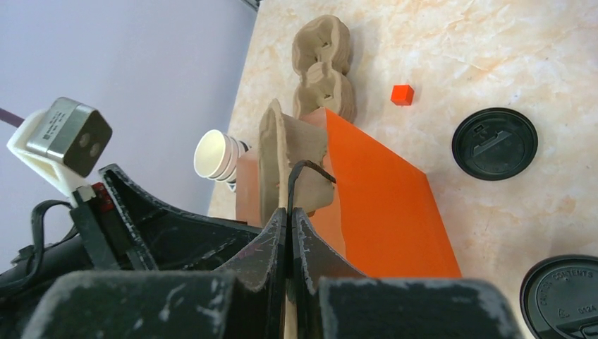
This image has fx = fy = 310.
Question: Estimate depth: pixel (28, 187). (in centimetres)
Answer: Estimated at 55.5 centimetres.

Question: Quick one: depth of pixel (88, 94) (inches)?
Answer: About 23.9 inches from the camera.

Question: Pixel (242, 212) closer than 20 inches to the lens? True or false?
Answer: true

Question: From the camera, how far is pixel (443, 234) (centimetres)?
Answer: 39.8 centimetres, roughly.

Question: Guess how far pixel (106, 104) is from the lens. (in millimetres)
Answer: Depth: 632 millimetres.

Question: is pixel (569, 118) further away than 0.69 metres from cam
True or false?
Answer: false

